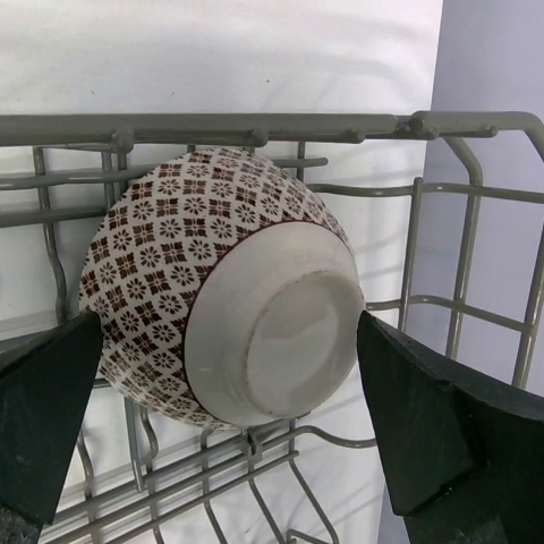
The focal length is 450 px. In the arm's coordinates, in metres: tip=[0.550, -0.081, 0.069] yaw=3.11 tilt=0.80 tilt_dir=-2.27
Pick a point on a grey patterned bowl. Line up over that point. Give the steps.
Grey patterned bowl: pixel (222, 300)
Where the gripper would land: (225, 325)
Error right in the picture ≈ -0.006 m
Error up in the picture ≈ 0.013 m
Picture right, in the arm's axes = (cos(yaw), sin(yaw)) = (cos(3.11), sin(3.11)) = (-1.000, 0.032)
Picture up, in the arm's axes = (-sin(yaw), cos(yaw)) = (-0.032, -1.000)
Move = error right × picture right + error up × picture up = -0.006 × (-1.000, 0.032) + 0.013 × (-0.032, -1.000) = (0.006, -0.013) m
Goal = tip + move = (0.550, -0.081) + (0.006, -0.013) = (0.556, -0.094) m
Distance to move = √(0.006² + (-0.013)²) = 0.014 m
Lined up to begin with (within 0.02 m)? 0.014 < 0.02, so yes
